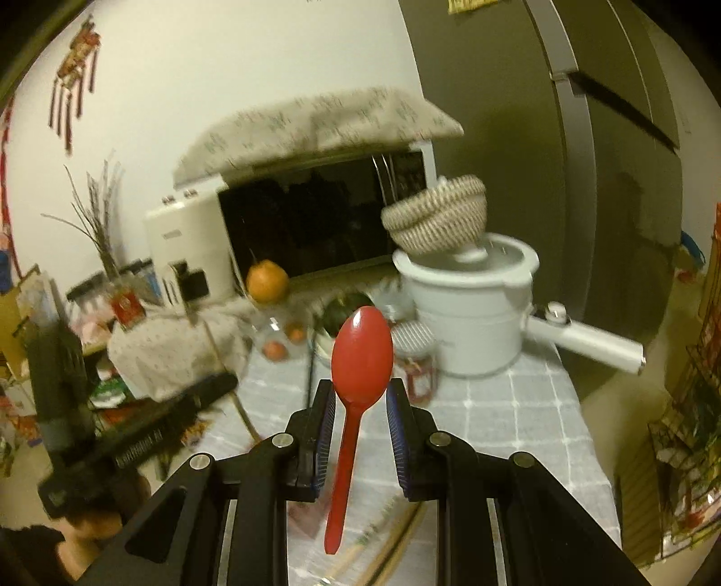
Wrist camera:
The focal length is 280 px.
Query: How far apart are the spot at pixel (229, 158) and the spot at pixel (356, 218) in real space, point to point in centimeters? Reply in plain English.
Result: Roughly 28.9 centimetres in a straight line.
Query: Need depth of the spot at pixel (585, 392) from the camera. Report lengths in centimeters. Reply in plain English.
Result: I'd estimate 60.1 centimetres.
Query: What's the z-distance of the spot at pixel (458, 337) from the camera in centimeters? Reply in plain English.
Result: About 37.5 centimetres from the camera.
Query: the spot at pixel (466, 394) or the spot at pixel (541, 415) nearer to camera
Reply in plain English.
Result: The spot at pixel (541, 415), by the look of it.
